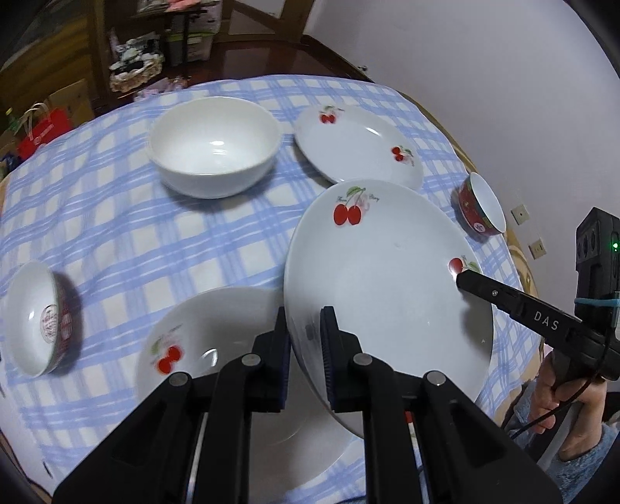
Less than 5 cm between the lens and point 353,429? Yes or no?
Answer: No.
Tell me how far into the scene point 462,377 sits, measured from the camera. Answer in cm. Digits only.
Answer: 14.1
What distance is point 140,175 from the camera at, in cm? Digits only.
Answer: 21.5
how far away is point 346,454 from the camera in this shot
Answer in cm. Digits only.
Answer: 17.3
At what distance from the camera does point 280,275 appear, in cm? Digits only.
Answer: 22.1
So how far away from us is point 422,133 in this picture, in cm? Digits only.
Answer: 39.9
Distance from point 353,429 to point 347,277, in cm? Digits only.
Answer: 9.7
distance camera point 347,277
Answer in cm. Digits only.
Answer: 15.8
